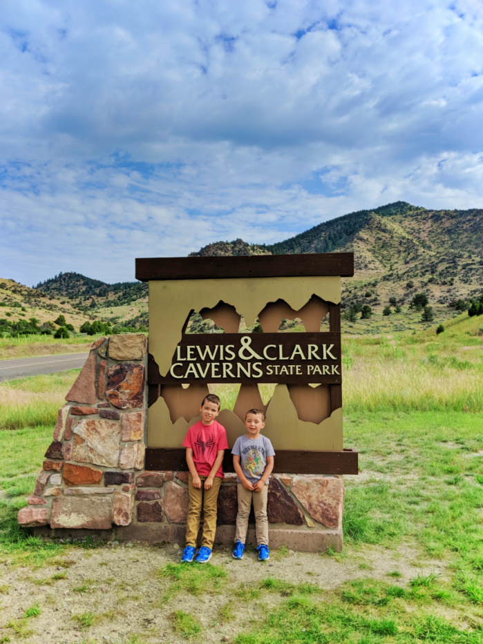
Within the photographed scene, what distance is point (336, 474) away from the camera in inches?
150

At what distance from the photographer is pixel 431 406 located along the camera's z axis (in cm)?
886

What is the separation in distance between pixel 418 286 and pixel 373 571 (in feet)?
147

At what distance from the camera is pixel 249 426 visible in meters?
3.68

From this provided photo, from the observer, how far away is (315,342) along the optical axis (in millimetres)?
3906

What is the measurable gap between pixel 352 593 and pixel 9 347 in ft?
73.1

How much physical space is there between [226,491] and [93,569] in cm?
117

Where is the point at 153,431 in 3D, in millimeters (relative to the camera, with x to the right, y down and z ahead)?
(-787, 979, 4051)

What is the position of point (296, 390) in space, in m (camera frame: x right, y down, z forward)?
(0.48, 0.60, 3.95)

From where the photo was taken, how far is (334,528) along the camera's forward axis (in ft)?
12.4

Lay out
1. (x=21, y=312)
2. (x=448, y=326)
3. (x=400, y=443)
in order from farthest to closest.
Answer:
(x=21, y=312) > (x=448, y=326) > (x=400, y=443)

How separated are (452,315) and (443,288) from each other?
9824 millimetres

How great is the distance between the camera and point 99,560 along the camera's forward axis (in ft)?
11.8

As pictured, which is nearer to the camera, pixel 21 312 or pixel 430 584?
pixel 430 584

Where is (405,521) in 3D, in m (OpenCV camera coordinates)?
(1.55, 1.89, 4.27)

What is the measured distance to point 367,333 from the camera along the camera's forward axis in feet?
102

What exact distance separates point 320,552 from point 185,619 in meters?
1.38

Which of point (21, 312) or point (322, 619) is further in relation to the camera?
point (21, 312)

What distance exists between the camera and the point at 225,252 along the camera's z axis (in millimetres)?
68375

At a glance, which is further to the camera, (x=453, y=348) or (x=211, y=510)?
(x=453, y=348)

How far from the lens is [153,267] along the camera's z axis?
13.4 feet

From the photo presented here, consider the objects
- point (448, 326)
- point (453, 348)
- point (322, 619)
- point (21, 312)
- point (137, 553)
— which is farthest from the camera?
point (21, 312)

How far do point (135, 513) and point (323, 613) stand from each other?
1846 mm
